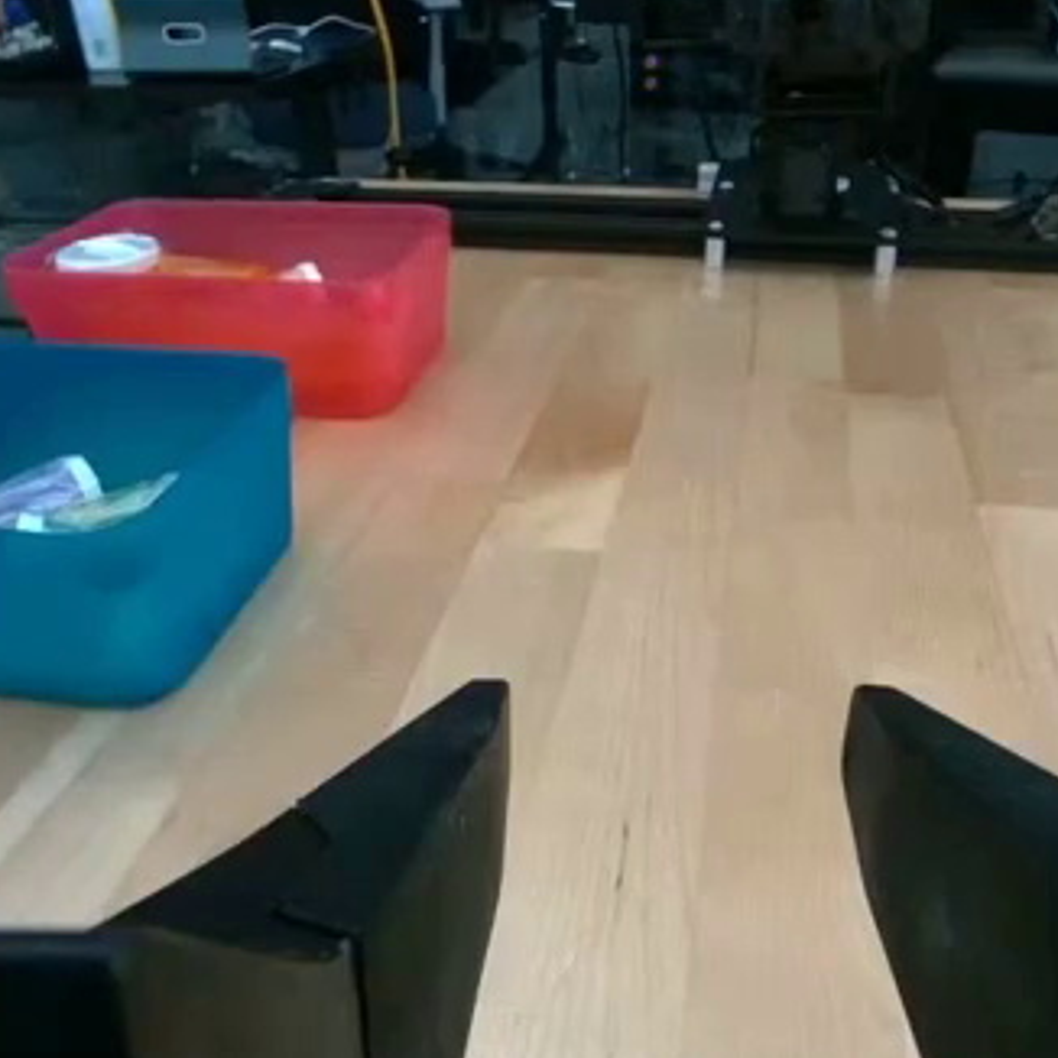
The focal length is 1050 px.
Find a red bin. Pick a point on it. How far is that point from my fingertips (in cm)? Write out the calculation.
Where the fingertips would meet: pixel (684, 741), depth ≈ 11.0 cm
Red bin: pixel (352, 322), depth ≈ 46.1 cm
Forward = object depth - fingertip depth = 46.1 - 11.0 = 35.1 cm
Right of the fingertips ≈ -11.4 cm
Down from the fingertips ≈ -12.2 cm
Total distance = √(forward² + right² + down²) = √(35.1² + (-11.4)² + (-12.2)²) = 38.9 cm
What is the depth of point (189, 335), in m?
0.47
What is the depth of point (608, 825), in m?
0.28
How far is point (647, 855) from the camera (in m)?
0.27
